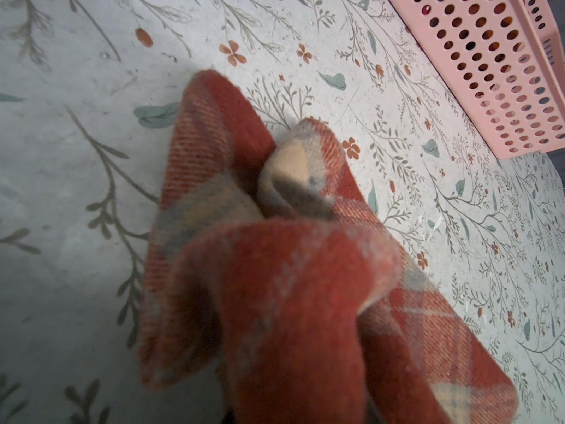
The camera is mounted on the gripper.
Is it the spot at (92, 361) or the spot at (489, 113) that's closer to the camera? The spot at (92, 361)
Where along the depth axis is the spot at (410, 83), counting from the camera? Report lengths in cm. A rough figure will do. 23 centimeters
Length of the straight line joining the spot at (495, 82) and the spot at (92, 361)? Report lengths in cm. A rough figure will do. 39 centimeters
